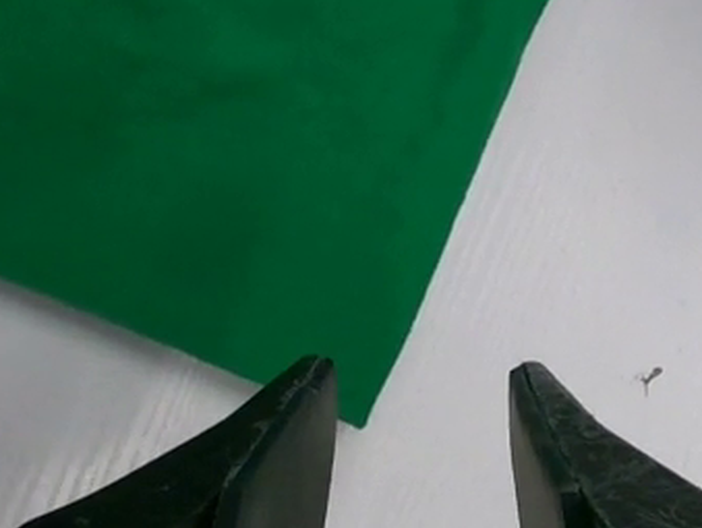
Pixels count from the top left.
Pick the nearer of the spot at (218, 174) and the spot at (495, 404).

The spot at (218, 174)

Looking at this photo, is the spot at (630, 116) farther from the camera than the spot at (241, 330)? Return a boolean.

True

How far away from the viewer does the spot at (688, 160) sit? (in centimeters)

30.6 cm

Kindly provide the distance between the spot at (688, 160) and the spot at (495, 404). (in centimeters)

13.1 cm

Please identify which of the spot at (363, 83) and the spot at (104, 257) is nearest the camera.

The spot at (104, 257)

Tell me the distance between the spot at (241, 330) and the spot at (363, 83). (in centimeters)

7.3 cm

